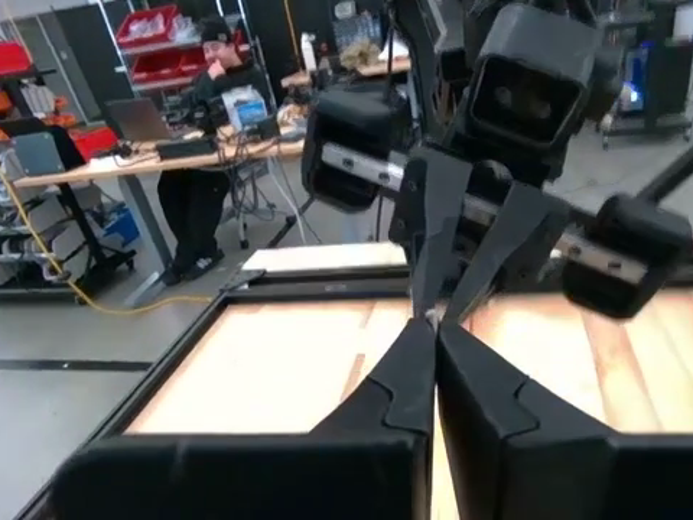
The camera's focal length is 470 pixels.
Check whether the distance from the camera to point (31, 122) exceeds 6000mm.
No.
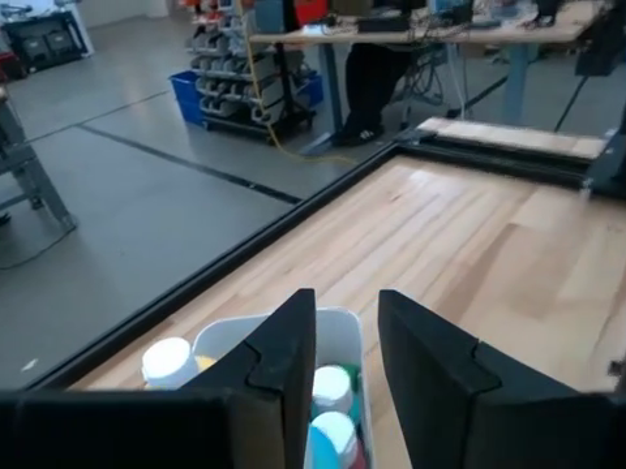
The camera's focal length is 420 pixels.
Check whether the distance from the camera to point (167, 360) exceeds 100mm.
Yes.
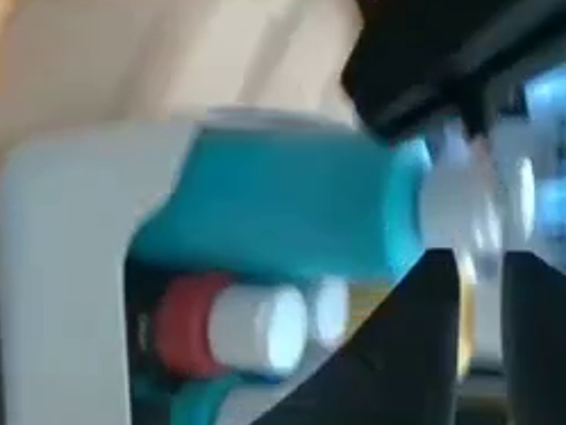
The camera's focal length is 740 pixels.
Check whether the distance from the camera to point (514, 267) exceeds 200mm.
No.
